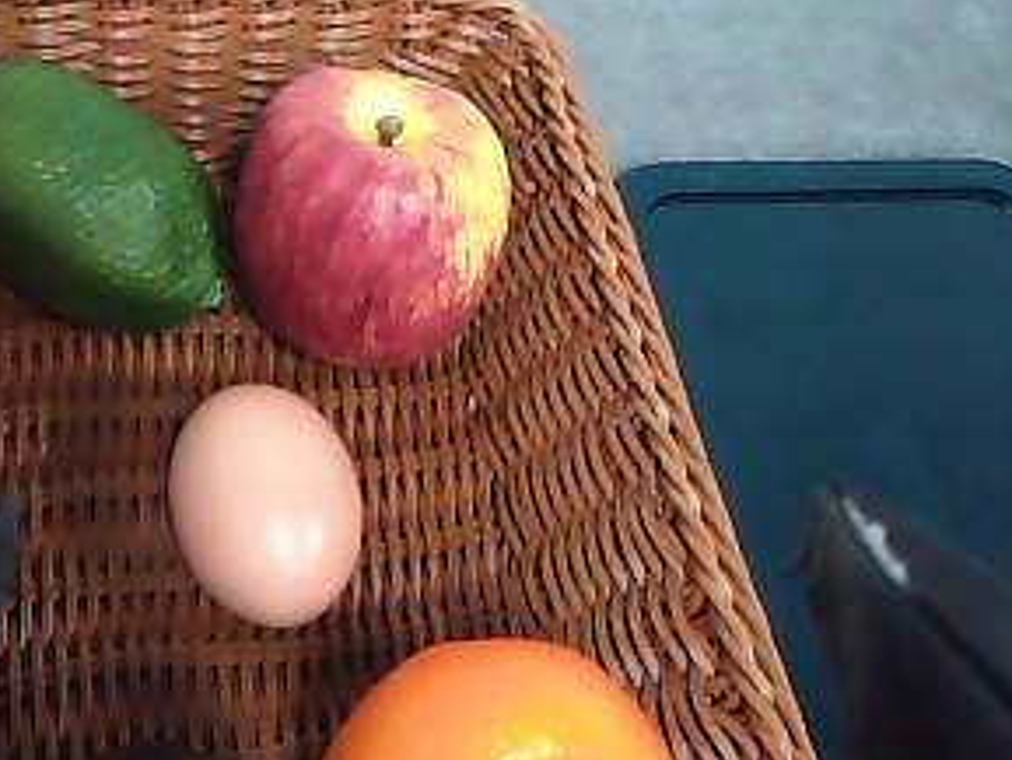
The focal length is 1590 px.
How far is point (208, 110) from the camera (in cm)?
44.8
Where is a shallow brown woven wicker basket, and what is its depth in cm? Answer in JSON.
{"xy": [537, 474], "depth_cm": 40.6}
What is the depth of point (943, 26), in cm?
59.2
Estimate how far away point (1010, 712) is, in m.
0.092
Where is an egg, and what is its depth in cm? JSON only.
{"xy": [264, 499], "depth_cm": 35.7}
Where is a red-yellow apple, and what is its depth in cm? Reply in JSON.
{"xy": [372, 176], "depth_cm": 38.0}
